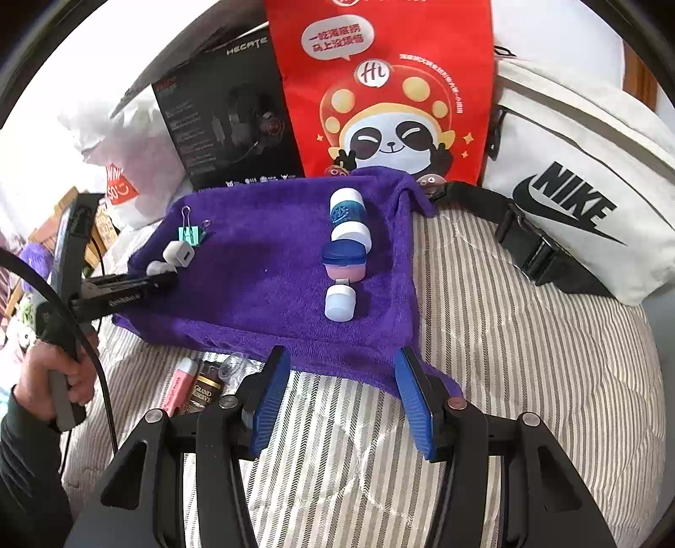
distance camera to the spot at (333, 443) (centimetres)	14.8
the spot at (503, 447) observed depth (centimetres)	5.7
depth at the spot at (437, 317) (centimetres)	19.9
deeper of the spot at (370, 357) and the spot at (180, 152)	spot at (180, 152)
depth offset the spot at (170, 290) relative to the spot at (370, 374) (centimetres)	10.3
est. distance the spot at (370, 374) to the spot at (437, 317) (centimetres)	7.9
